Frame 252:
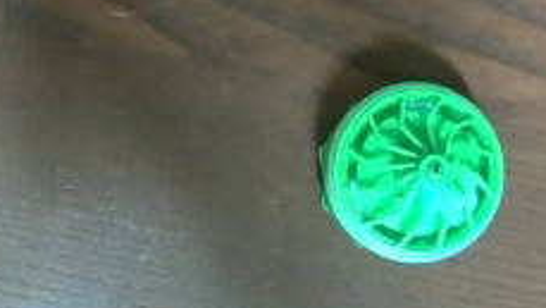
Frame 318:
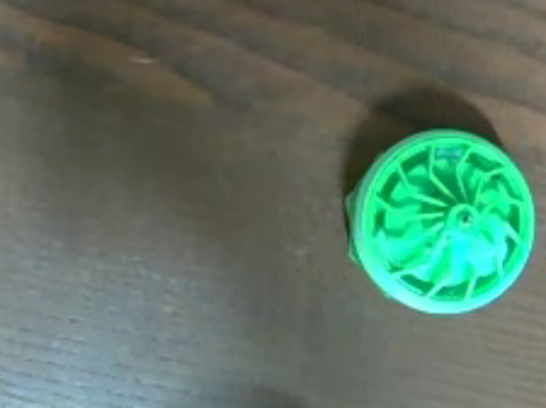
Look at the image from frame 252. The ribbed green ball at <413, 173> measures 2.1 inches across.
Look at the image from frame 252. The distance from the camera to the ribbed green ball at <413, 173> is 8.7 inches.
